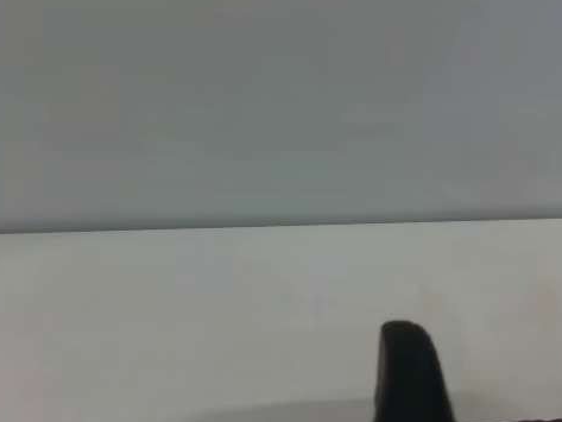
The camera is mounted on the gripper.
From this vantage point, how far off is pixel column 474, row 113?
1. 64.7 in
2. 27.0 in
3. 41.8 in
2
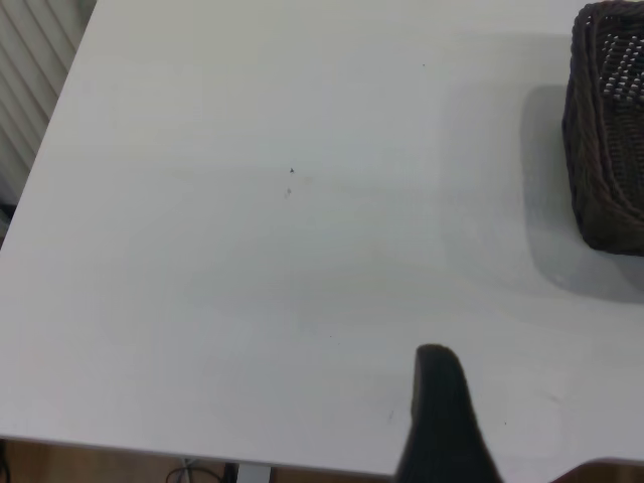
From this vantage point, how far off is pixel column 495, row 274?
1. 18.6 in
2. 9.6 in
1
